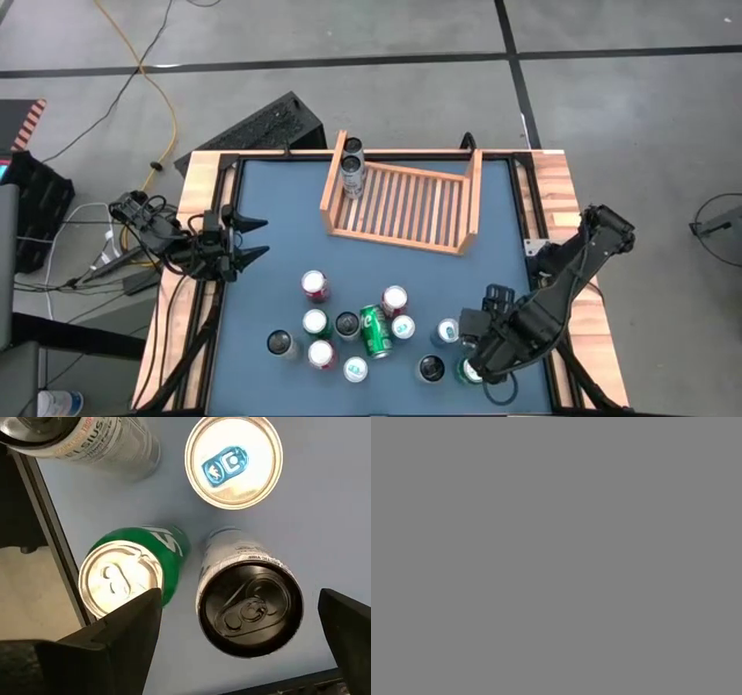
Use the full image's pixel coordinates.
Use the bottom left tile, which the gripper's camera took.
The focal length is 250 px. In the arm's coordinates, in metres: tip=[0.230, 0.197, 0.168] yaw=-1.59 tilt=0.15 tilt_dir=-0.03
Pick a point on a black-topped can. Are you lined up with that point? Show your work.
Black-topped can: pixel (249, 606)
Where the gripper would land: (239, 587)
Error right in the image ≈ 0.004 m
Error up in the image ≈ -0.010 m
Image right, in the arm's axes = (cos(yaw), sin(yaw)) = (cos(-1.59), sin(-1.59)) = (-0.019, -1.000)
Image up, in the arm's axes = (-sin(yaw), cos(yaw)) = (1.000, -0.019)
Move = error right × image right + error up × image up = 0.004 × (-0.019, -1.000) + (-0.010) × (1.000, -0.019) = (-0.010, -0.004) m
Target = tip + move = (0.230, 0.197) + (-0.010, -0.004) = (0.220, 0.193) m
Length of the move = √((-0.010)² + (-0.004)²) = 0.011 m
Lined up (within 0.02 m)? 0.011 < 0.02, so yes
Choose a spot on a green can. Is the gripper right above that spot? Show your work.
Green can: pixel (125, 575)
Where the gripper would land: (239, 587)
Error right in the image ≈ -0.066 m
Error up in the image ≈ 0.000 m
Image right, in the arm's axes = (cos(yaw), sin(yaw)) = (cos(-1.59), sin(-1.59)) = (-0.019, -1.000)
Image up, in the arm's axes = (-sin(yaw), cos(yaw)) = (1.000, -0.019)
Move = error right × image right + error up × image up = -0.066 × (-0.019, -1.000) + 0.000 × (1.000, -0.019) = (0.001, 0.066) m
Target = tip + move = (0.230, 0.197) + (0.001, 0.066) = (0.231, 0.263) m
Length of the move = √(0.001² + 0.066²) = 0.066 m
Lined up (within 0.02 m)? 0.066 ≥ 0.02, so no
